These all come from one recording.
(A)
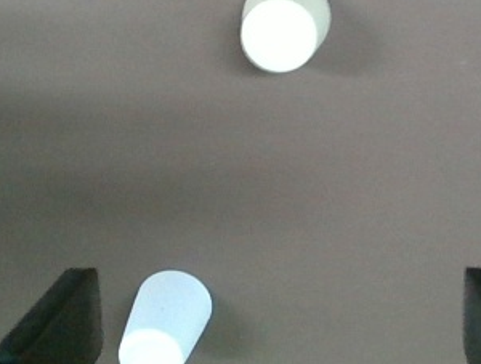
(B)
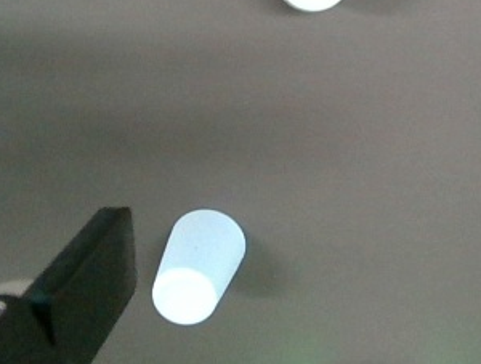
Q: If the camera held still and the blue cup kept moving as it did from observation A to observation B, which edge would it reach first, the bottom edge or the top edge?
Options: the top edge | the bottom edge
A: the top edge
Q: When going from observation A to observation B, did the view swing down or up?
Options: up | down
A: down
